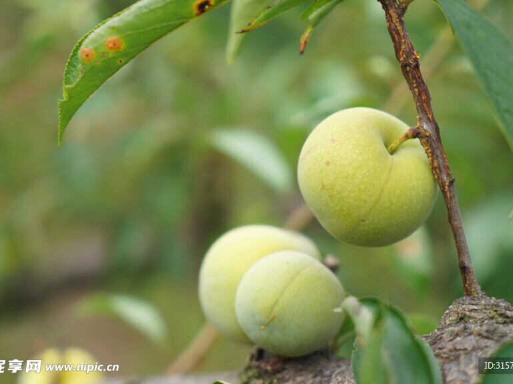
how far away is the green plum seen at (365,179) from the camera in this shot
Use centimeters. 25.2
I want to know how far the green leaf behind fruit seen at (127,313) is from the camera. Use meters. 0.425
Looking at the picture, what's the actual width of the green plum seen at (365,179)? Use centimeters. 4.0
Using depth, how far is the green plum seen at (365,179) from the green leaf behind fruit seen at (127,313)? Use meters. 0.210
